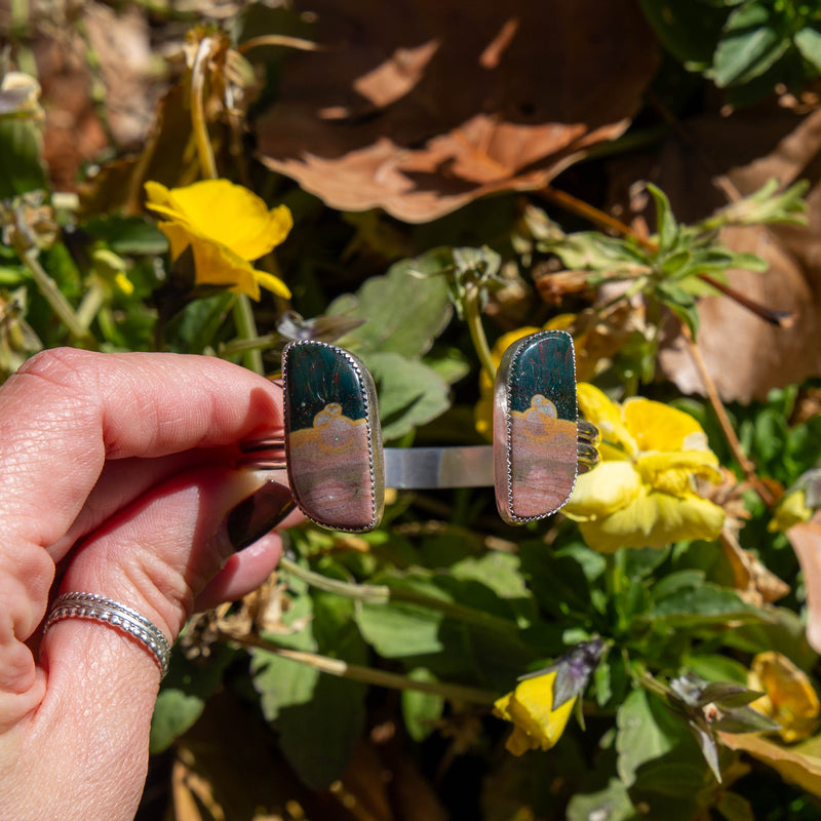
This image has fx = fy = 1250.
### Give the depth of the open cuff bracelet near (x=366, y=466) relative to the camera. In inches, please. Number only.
7.7

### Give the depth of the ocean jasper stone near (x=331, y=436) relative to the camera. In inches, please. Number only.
7.6

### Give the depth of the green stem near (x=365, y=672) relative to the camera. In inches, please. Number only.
10.3

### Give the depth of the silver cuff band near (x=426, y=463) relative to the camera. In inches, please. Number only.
8.6

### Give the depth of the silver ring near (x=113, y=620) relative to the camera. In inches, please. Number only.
8.1

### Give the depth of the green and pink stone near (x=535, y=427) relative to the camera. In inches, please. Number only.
7.7

